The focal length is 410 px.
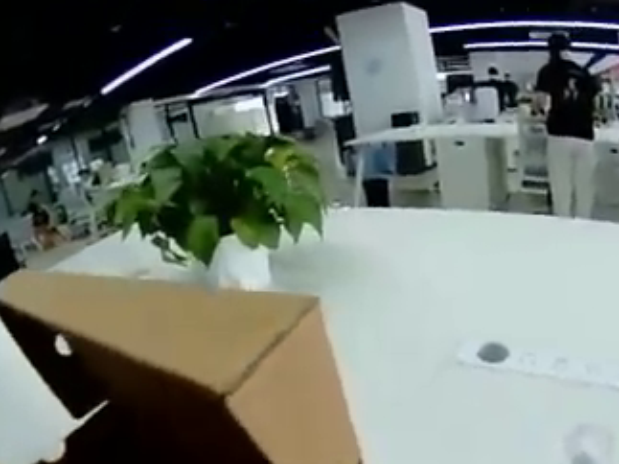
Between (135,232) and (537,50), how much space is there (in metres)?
6.517

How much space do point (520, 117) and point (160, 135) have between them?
5.393 m

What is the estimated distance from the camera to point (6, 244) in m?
2.168

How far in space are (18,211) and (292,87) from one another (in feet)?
15.880

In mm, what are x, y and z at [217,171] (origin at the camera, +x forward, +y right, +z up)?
(613, -141, 96)

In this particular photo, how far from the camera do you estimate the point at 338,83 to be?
605.8 centimetres

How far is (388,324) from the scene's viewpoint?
0.547 m

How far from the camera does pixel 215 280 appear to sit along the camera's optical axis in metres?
0.696

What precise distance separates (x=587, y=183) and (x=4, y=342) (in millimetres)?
3026

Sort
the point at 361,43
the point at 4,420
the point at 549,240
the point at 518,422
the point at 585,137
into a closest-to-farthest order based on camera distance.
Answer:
the point at 518,422 → the point at 4,420 → the point at 549,240 → the point at 585,137 → the point at 361,43

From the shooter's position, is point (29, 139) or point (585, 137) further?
point (29, 139)

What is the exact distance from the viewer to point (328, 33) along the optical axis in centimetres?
577.5

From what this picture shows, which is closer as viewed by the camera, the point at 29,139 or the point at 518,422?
the point at 518,422

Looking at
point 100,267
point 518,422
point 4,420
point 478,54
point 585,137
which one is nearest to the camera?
point 518,422

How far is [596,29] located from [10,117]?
29.567ft

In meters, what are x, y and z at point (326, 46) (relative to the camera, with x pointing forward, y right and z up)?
(5.963, 0.254, 2.977)

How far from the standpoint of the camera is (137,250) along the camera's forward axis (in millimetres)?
1292

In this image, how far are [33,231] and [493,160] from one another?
5733 millimetres

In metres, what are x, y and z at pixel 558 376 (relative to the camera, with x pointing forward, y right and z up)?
(0.366, 0.279, -0.149)

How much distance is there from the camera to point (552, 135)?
2.294 metres

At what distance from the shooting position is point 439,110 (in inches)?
220.10

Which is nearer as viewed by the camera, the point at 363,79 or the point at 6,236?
the point at 6,236

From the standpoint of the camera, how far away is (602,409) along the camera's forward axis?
0.300m
